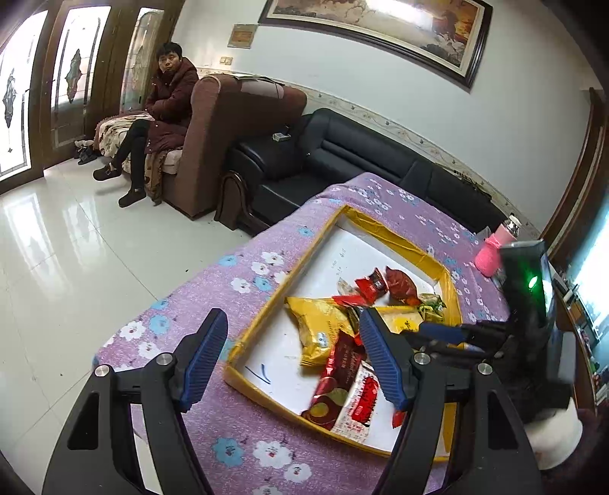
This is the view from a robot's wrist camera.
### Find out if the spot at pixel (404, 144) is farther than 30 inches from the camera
yes

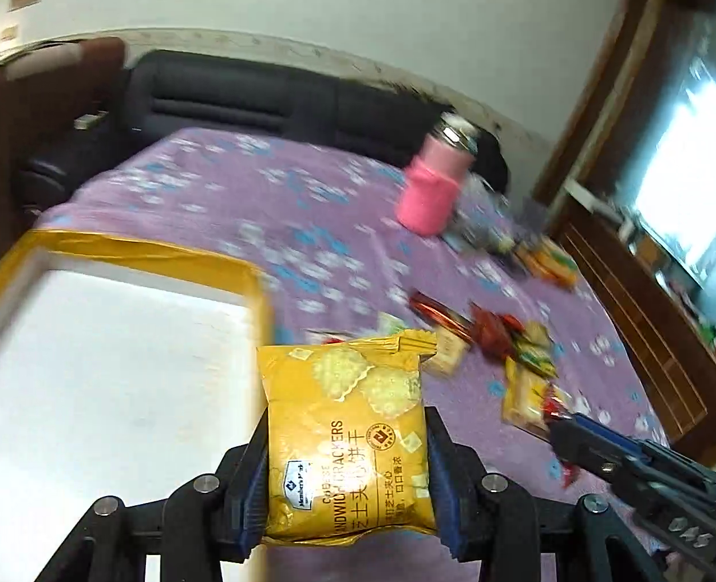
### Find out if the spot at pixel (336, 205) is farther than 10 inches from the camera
yes

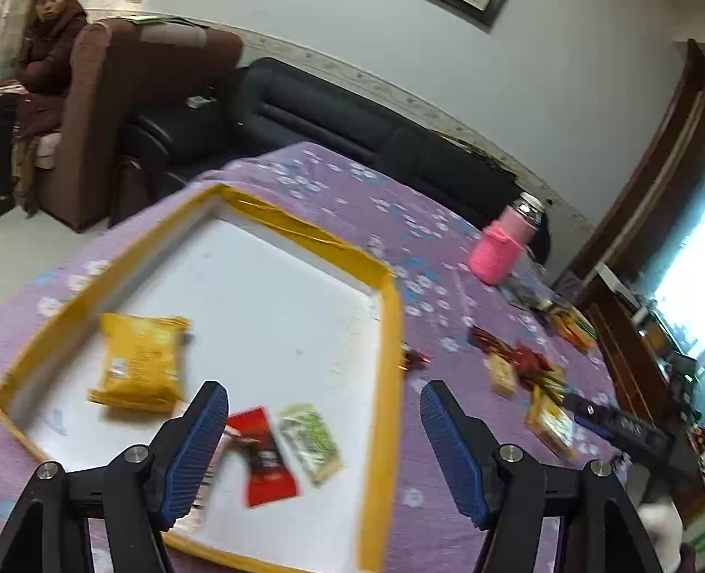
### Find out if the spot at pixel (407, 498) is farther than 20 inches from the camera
no

